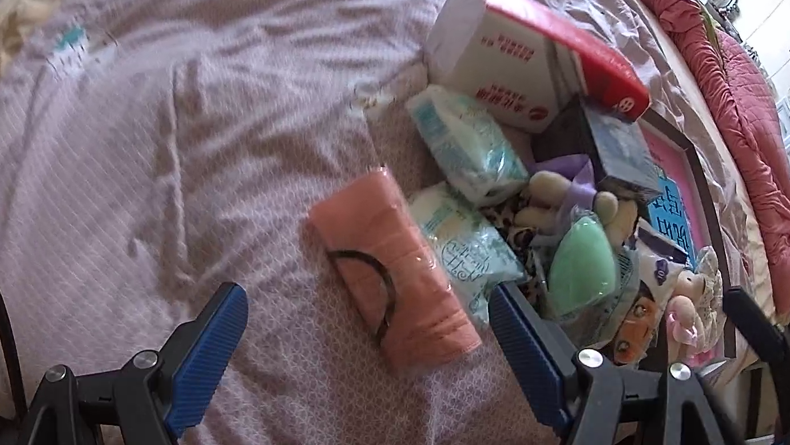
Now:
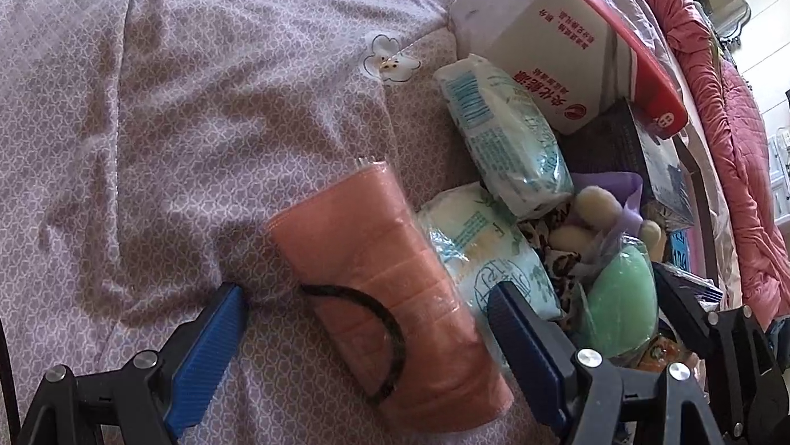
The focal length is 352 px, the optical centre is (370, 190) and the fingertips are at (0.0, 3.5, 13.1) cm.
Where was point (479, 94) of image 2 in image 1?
[437, 116]
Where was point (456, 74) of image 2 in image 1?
[419, 103]
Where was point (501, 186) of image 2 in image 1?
[459, 182]
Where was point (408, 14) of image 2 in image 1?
[384, 58]
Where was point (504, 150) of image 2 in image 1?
[457, 155]
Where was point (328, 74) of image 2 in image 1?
[322, 118]
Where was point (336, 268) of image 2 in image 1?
[351, 238]
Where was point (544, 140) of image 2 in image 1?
[493, 142]
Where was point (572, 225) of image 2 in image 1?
[532, 206]
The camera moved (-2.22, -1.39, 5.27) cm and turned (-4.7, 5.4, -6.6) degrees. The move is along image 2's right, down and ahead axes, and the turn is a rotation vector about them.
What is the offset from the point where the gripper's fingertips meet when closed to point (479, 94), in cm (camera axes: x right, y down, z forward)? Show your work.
Match in image 1: (437, 116)
Lens distortion: small
Without the rotation = (437, 116) rotated by (4.7, -5.4, 6.6) degrees = (414, 93)
Disparity in x = 414 - 479 = -65 px
Pixels from centre = 414 - 370 = 44 px
Depth = (focal length * move right - pixels from centre * move ahead) / disparity = (352 * (-2.22) - 44 * 5.27) / (-65) = (-781.44 - 231.88) / (-65) = -1013.32 / (-65) = 15.6 cm
Right of the camera ~ 5.1 cm
Down from the camera ~ -4.5 cm
From the fingertips = (right, down, depth) - fingertips = (5.1, -4.5, 15.6) - (0.0, 3.5, 13.1) = (5.1, -8.0, 2.5) cm
Between the fingers? no
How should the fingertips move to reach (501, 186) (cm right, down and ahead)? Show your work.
Match in image 1: (459, 182)
Lens distortion: small
Without the rotation = (459, 182) rotated by (4.7, -5.4, 6.6) degrees = (427, 162)
Disparity in x = 427 - 501 = -74 px
Pixels from centre = 427 - 370 = 57 px
Depth = (focal length * move right - pixels from centre * move ahead) / disparity = (352 * (-2.22) - 57 * 5.27) / (-74) = (-781.44 - 300.39) / (-74) = -1081.83 / (-74) = 14.6 cm
Right of the camera ~ 5.7 cm
Down from the camera ~ -0.2 cm
From the fingertips = (right, down, depth) - fingertips = (5.7, -0.2, 14.6) - (0.0, 3.5, 13.1) = (5.7, -3.7, 1.5) cm
Between the fingers? no
